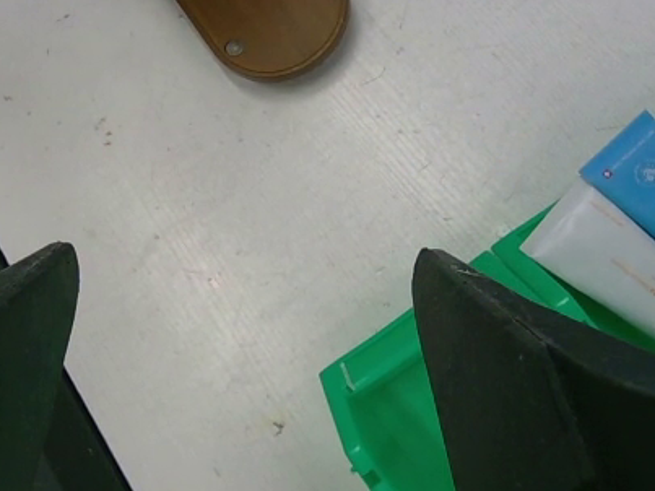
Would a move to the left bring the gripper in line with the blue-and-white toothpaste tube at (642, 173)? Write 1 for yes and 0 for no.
0

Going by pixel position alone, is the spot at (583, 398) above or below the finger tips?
below

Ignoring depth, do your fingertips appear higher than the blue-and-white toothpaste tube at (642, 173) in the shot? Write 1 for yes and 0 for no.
0

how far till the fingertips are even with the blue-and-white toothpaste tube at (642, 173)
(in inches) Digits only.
5.0

